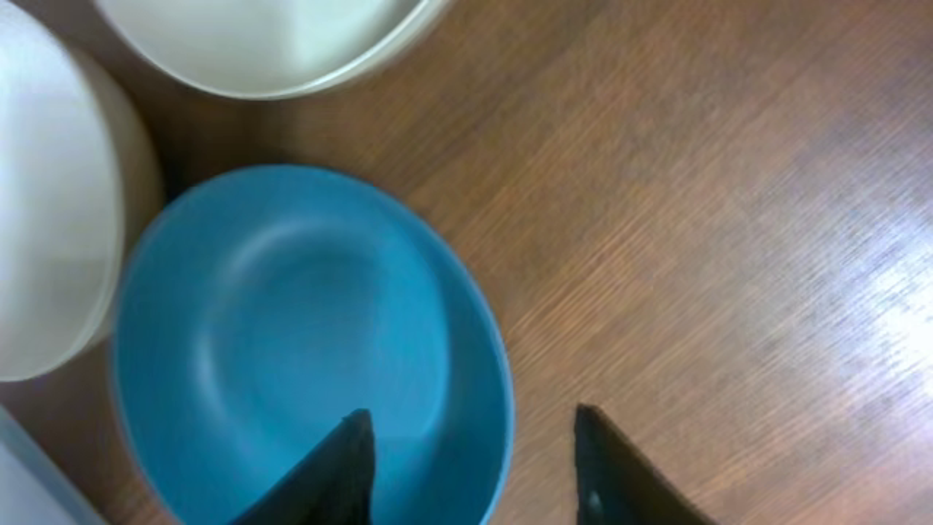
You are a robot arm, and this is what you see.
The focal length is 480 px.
1. Estimate depth: the bowl @ (306, 315). (Unit: centimetres)
approximately 25.4 centimetres
2. Need to know: does aligning with the bowl @ (306, 315) require a leftward move of the jaws?
yep
